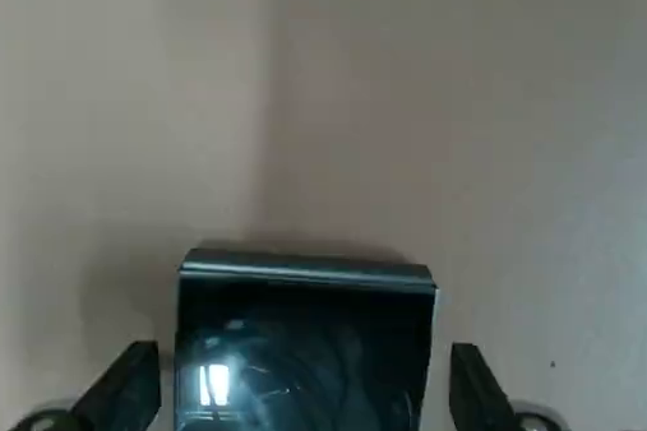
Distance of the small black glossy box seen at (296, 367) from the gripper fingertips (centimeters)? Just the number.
2.4
